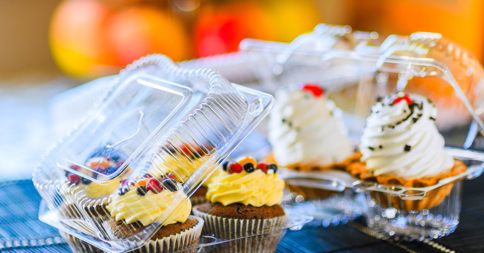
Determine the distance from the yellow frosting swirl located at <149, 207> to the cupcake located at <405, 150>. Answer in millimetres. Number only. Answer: 189
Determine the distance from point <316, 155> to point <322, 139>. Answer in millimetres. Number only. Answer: 15
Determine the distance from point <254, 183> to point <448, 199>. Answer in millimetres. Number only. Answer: 144
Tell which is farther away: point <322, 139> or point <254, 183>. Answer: point <322, 139>
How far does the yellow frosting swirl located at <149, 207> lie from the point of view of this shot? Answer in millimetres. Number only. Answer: 459
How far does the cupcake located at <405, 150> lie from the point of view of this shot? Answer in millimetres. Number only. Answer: 524
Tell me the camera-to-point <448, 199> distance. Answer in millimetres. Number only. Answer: 535
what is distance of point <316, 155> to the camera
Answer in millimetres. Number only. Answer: 583
